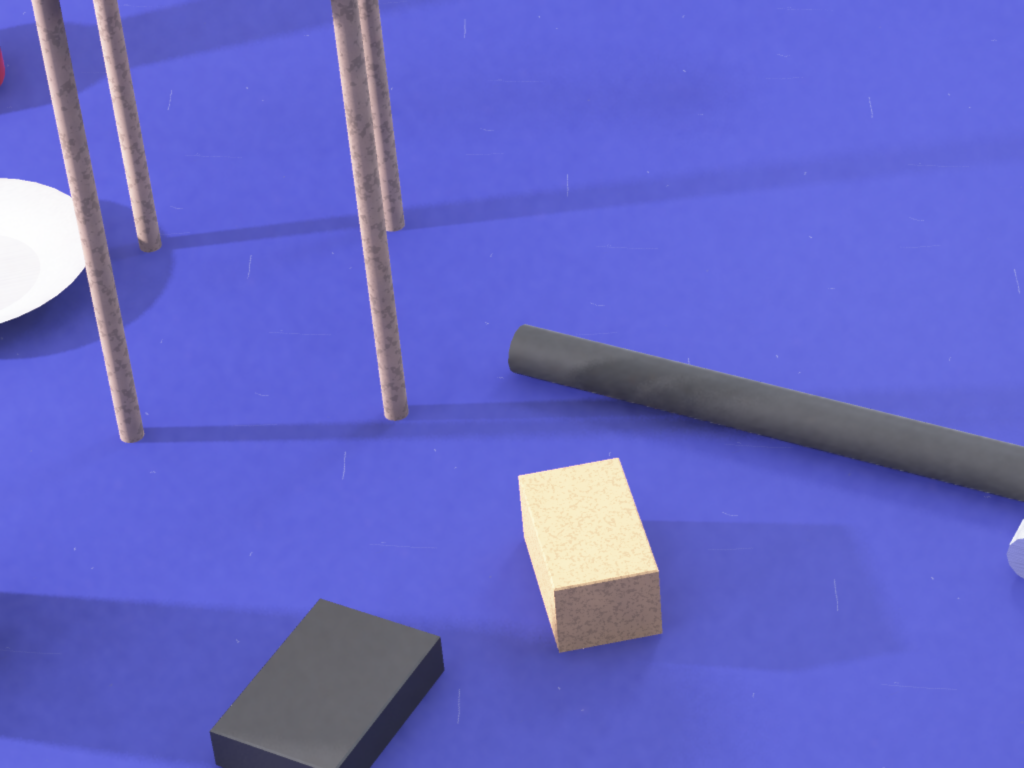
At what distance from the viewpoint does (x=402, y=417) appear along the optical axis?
1.447m

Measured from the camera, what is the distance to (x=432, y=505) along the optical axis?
4.576 ft

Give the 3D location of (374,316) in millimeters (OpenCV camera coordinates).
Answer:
(-66, -32, 1410)

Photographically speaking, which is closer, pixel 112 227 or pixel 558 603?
pixel 558 603

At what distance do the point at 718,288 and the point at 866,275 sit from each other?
0.076 m

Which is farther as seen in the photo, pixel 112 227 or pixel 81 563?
pixel 112 227

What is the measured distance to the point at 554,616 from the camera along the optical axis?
4.266ft

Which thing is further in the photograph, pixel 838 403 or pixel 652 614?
pixel 838 403

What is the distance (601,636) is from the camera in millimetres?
1306

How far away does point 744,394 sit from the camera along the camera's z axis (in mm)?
1404

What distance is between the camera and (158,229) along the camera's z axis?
5.162 ft

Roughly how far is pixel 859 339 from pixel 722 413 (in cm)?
10.2

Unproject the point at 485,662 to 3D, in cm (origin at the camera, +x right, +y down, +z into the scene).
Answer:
(-1.2, 12.4, 130.7)

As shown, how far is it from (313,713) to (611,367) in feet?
0.865

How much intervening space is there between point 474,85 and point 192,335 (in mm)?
264

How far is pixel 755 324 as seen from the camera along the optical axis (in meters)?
1.487

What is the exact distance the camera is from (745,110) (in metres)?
1.641
